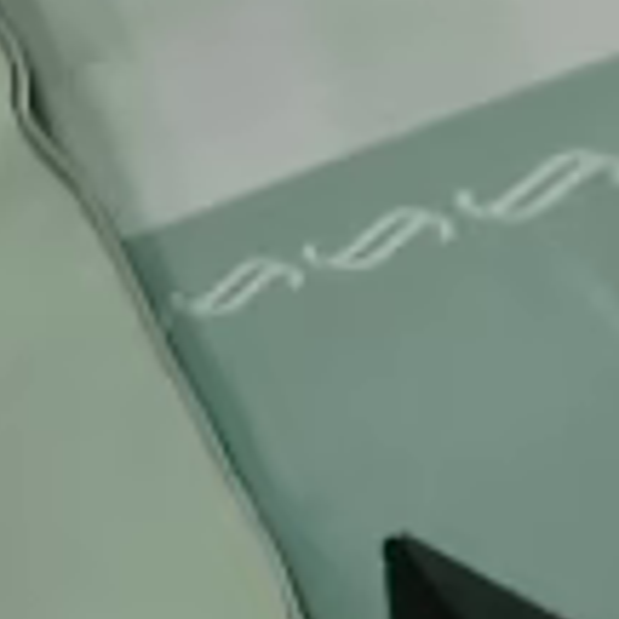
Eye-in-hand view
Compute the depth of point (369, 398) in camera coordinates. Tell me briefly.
The camera is 28.7 centimeters from point (369, 398).
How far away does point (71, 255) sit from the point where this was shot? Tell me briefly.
31.3 centimeters, roughly.
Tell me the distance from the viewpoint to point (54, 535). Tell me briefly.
Around 33.1 centimeters.
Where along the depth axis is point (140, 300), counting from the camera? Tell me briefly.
It's about 30.6 centimeters away.
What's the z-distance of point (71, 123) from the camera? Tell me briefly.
It's about 30.6 centimeters away.
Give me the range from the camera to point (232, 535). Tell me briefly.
It's about 30.9 centimeters away.
